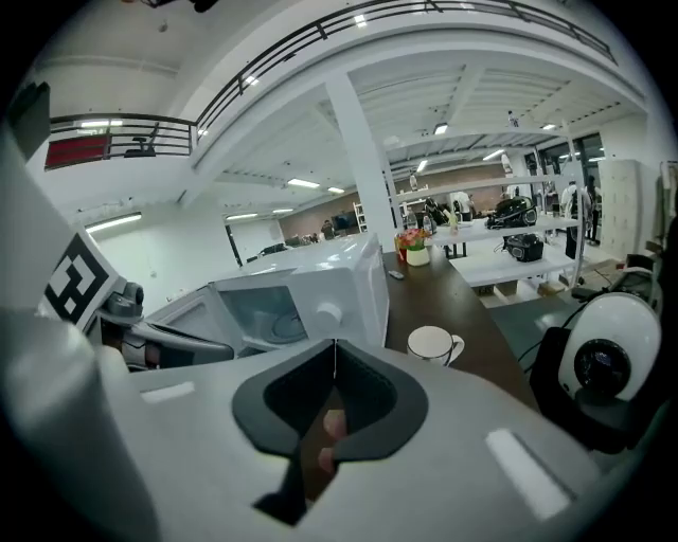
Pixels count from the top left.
1. Tell me the distance between the camera and the point at [389, 343]. Round it. Tell me briefly.
Looks like 35 cm.
2. The cup seen at [432, 344] to the point at [231, 332], how far? Round it. Answer in a sentence.
I get 50 cm.
3. Looking at this photo, what's the depth of the point at [248, 168]? Round it. Tell me briefly.
Roughly 248 cm from the viewpoint.
4. What's the depth of the cup seen at [432, 344] in this frame? Round it. Tell me briefly.
Depth: 21 cm.
5. the point at [231, 332] vs the point at [470, 270], which is further away
Answer in a sentence.
It's the point at [470, 270].
6. I'm trying to tell which is farther from the camera, the point at [213, 353] or the point at [386, 146]. Answer in a sentence.
The point at [386, 146] is the more distant one.
